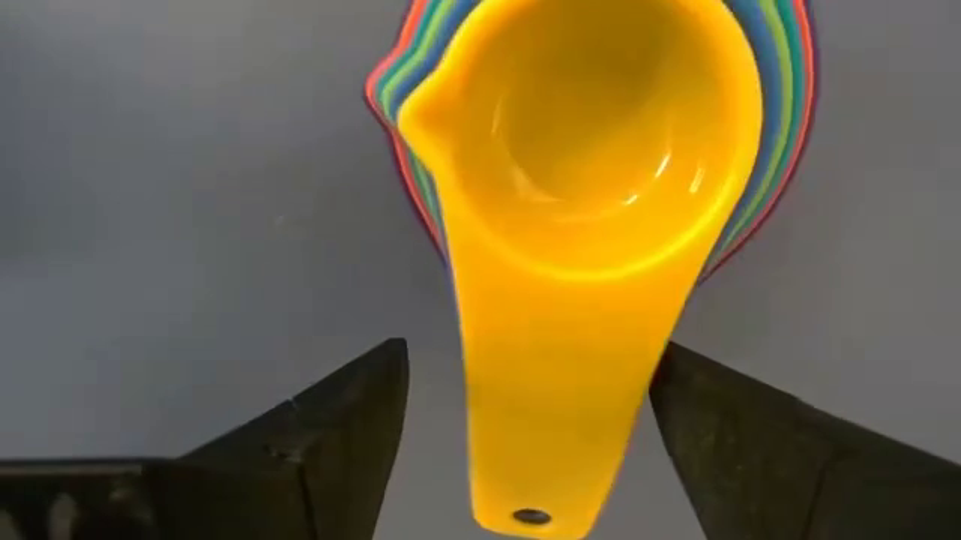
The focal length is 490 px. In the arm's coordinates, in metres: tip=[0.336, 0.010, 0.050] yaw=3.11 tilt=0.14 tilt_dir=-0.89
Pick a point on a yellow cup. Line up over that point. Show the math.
Yellow cup: at (578, 120)
Spot straight below the gripper: (529, 361)
Gap right in the picture ≈ 0.008 m
Gap up in the picture ≈ 0.051 m
Picture right, in the arm's axes = (cos(yaw), sin(yaw)) = (cos(3.11), sin(3.11)) = (-1.000, 0.032)
Picture up, in the arm's axes = (-sin(yaw), cos(yaw)) = (-0.032, -1.000)
Move = gap right × picture right + gap up × picture up = 0.008 × (-1.000, 0.032) + 0.051 × (-0.032, -1.000) = (-0.010, -0.051) m
Target = tip + move = (0.336, 0.010) + (-0.010, -0.051) = (0.326, -0.041) m
Length of the move = √((-0.010)² + (-0.051)²) = 0.052 m
Lined up already (within 0.02 m)? 0.052 ≥ 0.02, so no
